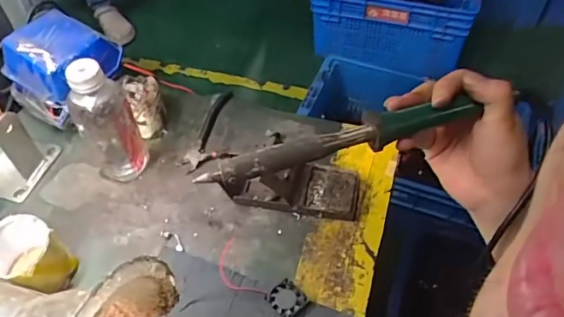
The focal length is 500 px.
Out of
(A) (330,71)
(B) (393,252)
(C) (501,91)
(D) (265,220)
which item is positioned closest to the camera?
(C) (501,91)

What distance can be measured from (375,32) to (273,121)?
3.512 feet

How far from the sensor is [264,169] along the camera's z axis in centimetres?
37.8

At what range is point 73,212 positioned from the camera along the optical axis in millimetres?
676

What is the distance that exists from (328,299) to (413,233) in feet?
2.363

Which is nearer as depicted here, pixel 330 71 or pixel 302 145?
pixel 302 145

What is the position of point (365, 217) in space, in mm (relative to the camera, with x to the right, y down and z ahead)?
(108, 76, 644)

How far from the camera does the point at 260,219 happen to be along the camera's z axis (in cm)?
65.7

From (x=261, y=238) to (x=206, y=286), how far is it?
0.296 ft

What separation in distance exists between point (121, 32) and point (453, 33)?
136.3cm

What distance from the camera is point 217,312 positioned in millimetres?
580

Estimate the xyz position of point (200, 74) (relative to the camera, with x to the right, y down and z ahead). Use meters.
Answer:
(-0.308, -0.315, 1.872)

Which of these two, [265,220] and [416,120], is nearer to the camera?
[416,120]

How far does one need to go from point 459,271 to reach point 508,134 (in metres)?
0.952

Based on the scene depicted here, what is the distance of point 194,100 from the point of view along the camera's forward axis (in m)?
0.787

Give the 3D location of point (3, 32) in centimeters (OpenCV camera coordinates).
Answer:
(-41.4, -18.8, 73.9)

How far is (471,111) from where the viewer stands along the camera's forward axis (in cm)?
40.3

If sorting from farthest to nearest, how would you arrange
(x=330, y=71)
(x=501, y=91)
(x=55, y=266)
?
(x=330, y=71) → (x=55, y=266) → (x=501, y=91)

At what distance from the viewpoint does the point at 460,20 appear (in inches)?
63.52

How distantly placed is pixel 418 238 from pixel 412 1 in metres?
0.885

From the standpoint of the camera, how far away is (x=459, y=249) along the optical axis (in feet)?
4.100

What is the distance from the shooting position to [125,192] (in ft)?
2.256

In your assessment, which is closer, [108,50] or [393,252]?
[108,50]
